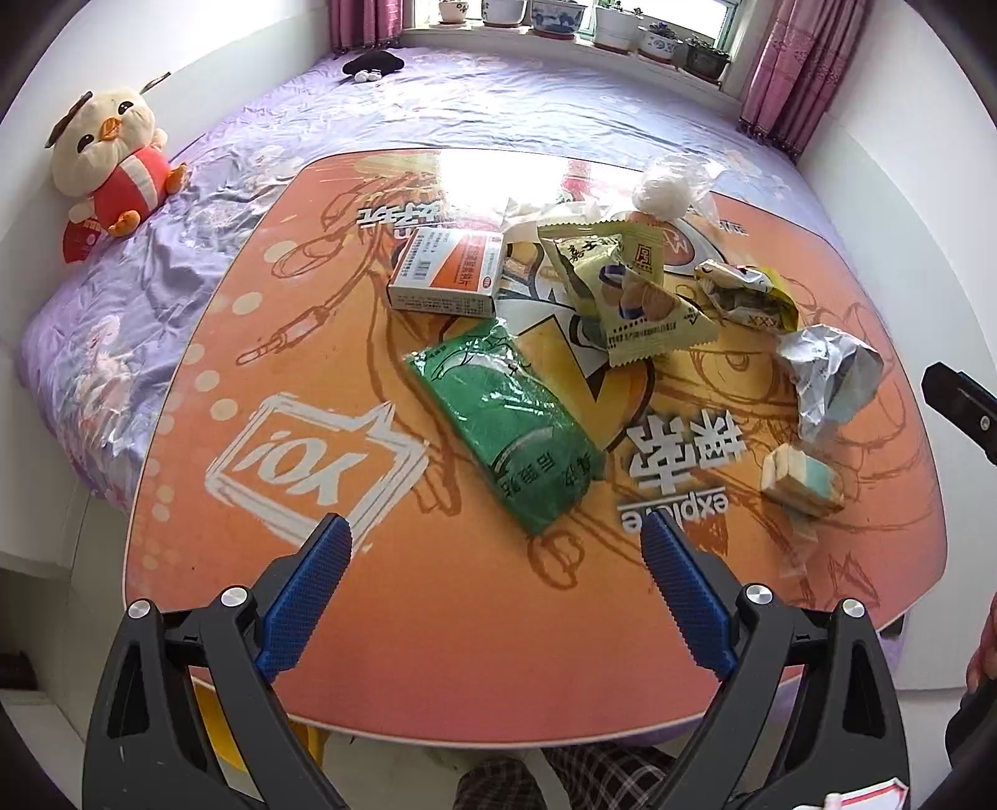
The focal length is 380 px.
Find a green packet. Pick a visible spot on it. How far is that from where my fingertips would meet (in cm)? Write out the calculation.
Where the fingertips would meet: pixel (496, 509), depth: about 13.1 cm
Green packet: pixel (538, 457), depth: about 13.7 cm
Forward = object depth - fingertip depth = 13.7 - 13.1 = 0.6 cm
Right of the fingertips: about 1.5 cm
Down from the fingertips: about -1.8 cm
Total distance = sqrt(forward^2 + right^2 + down^2) = sqrt(0.6^2 + 1.5^2 + (-1.8)^2) = 2.4 cm
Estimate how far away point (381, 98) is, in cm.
86.4
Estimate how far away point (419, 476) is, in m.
0.14
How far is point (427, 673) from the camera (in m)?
0.11
